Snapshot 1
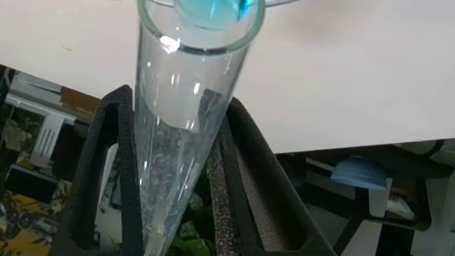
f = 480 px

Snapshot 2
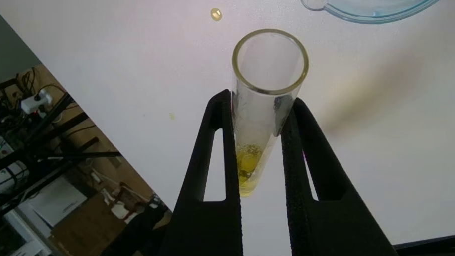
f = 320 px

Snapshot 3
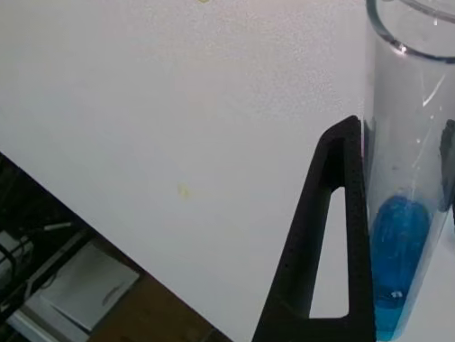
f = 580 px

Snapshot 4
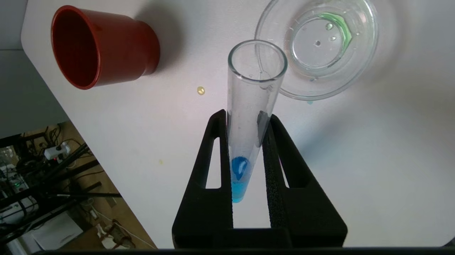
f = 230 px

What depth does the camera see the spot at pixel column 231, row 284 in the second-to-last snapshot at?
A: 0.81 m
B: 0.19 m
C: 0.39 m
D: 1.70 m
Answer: C
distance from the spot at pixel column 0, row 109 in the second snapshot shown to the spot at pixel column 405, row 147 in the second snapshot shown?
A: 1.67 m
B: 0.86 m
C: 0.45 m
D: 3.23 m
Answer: D
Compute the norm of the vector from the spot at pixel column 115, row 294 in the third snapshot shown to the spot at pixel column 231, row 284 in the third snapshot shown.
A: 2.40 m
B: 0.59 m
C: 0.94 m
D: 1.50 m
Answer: A
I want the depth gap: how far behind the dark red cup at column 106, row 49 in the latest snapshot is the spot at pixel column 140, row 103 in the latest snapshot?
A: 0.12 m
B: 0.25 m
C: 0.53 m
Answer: A
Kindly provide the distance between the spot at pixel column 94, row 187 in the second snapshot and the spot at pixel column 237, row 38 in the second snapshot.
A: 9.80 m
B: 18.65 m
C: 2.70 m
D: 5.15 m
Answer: C
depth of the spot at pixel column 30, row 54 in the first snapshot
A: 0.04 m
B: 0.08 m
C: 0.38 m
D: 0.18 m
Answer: C
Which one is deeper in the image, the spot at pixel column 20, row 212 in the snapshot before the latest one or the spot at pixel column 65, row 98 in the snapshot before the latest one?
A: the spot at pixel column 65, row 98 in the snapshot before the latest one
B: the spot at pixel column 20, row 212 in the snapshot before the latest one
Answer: B
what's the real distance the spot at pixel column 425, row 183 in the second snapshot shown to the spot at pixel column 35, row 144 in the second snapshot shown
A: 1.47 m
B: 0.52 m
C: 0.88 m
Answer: A
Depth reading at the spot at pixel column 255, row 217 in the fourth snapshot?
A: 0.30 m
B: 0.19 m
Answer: A
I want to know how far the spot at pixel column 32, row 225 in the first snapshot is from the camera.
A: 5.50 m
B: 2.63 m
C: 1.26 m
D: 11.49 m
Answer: B
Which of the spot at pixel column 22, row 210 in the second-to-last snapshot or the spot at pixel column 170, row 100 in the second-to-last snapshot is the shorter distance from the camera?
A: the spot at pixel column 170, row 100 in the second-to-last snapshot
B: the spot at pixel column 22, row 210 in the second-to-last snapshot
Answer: A
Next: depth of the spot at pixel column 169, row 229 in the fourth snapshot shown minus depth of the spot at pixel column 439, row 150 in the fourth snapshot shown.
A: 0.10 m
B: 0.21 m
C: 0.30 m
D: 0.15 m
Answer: B
